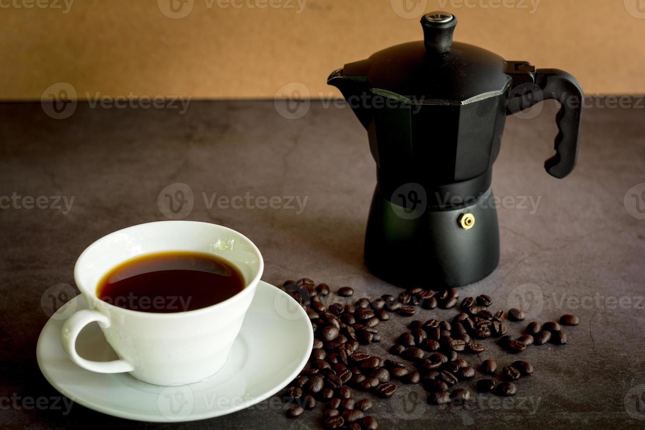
the coffee cup handle seen at (74, 332) grip opening (m) ... 0.03
the white saucer seen at (204, 399) overall length (m) ... 0.15
estimated width of the black moka pot seen at (444, 149) (m) ... 0.17
farther target (the black moka pot seen at (444, 149), the white coffee cup seen at (164, 331)) ... black moka pot
the white coffee cup seen at (164, 331) breadth (m) ... 0.09
viewer distance to the white saucer seen at (204, 399) (m) ... 0.53
true distance the coffee cup handle seen at (74, 332) to the black moka pot seen at (444, 149) (m) ... 0.26
